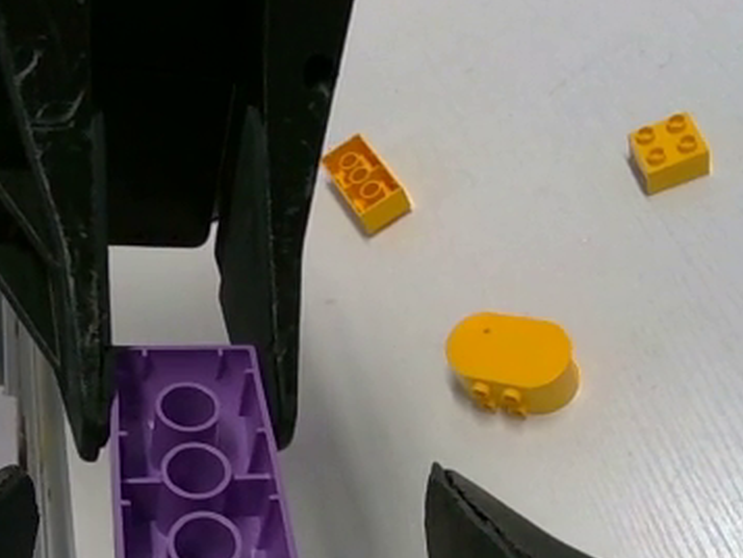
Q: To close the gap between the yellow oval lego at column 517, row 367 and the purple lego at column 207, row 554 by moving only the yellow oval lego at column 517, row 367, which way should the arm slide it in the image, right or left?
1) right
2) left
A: 2)
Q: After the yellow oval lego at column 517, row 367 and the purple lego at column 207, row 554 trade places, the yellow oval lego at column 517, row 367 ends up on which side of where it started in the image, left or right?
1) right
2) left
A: 2)
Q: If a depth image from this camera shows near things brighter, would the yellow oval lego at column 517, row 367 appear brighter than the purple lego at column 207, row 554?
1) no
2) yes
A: 1)
